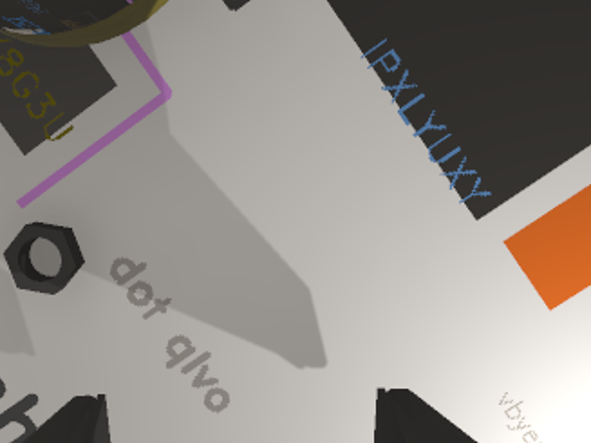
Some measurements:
> What's the depth to the nut near (26, 266), in inches?
~5.3 inches
> Distance between the point at (564, 427) and the nut near (26, 266) please
[inches]
~4.4 inches
> What's the depth to the point at (33, 131), in inches?
~5.4 inches
> Is the point at (483, 46) at less than 3.1 inches from the camera?
no
> How far is the point at (145, 429) from me, looking through this camera, in inches?
~5.6 inches
> What's the range from the camera to the point at (564, 427), in inches?
~5.7 inches
